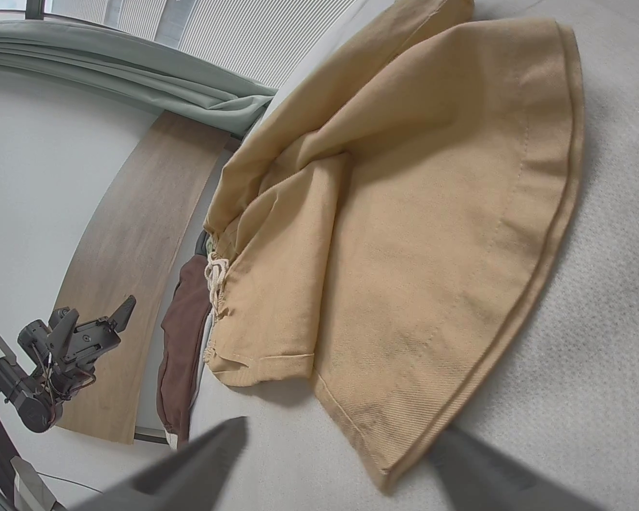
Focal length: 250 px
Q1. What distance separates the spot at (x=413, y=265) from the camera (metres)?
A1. about 0.106 m

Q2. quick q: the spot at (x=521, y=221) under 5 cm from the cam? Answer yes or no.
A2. no

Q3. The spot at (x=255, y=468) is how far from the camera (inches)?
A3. about 5.7 in

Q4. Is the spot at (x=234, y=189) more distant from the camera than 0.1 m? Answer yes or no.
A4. yes

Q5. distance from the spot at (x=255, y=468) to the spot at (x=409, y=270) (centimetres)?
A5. about 18.2 cm

